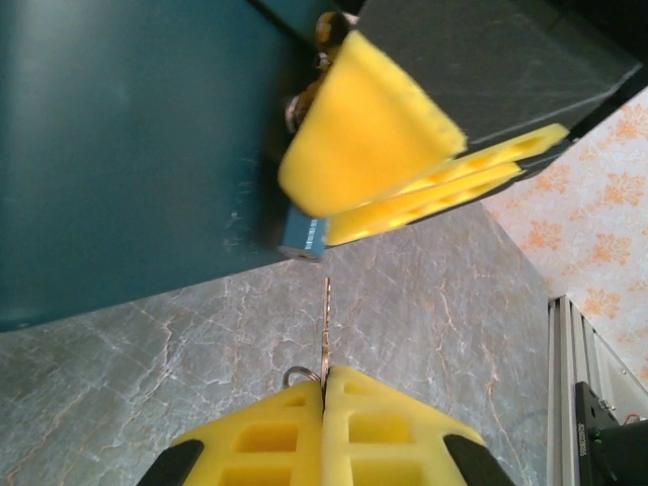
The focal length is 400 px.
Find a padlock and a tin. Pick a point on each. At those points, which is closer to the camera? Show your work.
Padlock: pixel (303, 239), depth ≈ 9.1 cm
Tin: pixel (132, 142), depth ≈ 6.2 cm
Depths: 6.2 < 9.1
Closer: tin
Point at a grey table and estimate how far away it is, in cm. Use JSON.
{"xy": [152, 375], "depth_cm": 17.5}
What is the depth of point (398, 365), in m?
0.288
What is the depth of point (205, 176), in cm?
7.6
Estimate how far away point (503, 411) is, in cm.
34.5
